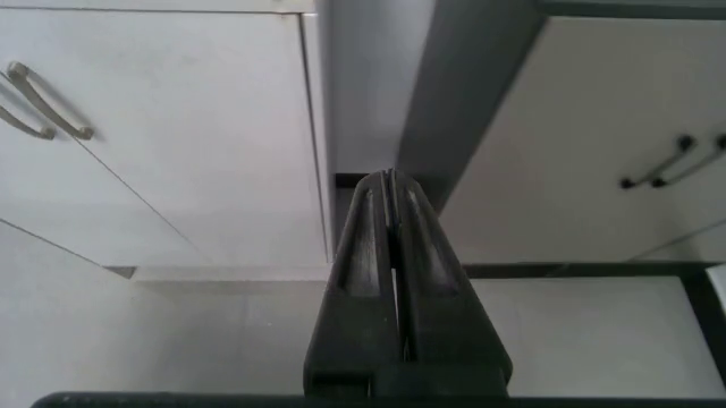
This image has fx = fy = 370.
### So how far away from us is pixel x=250, y=159 in this picture (millimetres)?
Pixel x=250, y=159 sits about 521 millimetres away.

### distance from camera to pixel x=85, y=205 (millimetres)?
About 633 millimetres from the camera.

### what depth is pixel x=73, y=196 at
I need it in millimetres.
The depth is 602 millimetres.

